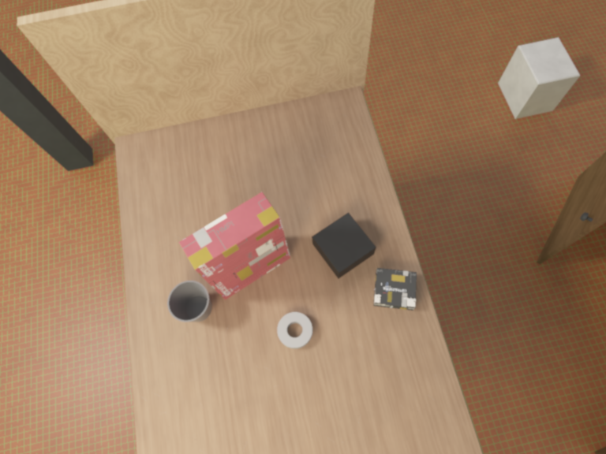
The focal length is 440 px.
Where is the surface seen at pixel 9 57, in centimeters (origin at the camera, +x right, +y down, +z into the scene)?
(-138.6, -80.3, 210.8)

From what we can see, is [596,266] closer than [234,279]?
No

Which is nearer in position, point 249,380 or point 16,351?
point 249,380

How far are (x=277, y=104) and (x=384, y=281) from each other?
0.523m

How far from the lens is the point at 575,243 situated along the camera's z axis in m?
1.639

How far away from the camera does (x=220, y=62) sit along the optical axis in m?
0.952

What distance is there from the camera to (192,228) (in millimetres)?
1004

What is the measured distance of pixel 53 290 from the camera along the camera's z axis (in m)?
1.675

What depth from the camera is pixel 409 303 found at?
0.890 meters

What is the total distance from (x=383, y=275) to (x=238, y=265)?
0.302 metres

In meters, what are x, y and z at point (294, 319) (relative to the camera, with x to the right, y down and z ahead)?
(-0.017, 0.188, 0.899)

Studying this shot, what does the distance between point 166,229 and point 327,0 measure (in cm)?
59.0

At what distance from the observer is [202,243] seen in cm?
74.0

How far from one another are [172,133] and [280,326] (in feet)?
1.814

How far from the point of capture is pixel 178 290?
88.9cm

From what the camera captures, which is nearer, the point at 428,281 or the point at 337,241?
the point at 337,241

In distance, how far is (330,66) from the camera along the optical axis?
1036 millimetres
